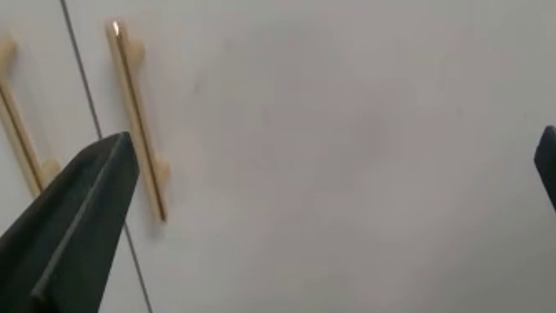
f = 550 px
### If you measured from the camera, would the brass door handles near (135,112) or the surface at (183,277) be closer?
That would be the brass door handles near (135,112).

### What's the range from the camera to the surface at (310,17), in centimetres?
30.3cm, roughly.

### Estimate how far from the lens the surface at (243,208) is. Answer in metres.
Maybe 0.401m.

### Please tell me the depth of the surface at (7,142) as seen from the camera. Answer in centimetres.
Around 36.8cm.

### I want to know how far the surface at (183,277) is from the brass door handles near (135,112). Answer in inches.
It's about 6.9in.

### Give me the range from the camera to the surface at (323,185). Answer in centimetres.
Estimated at 38.3cm.

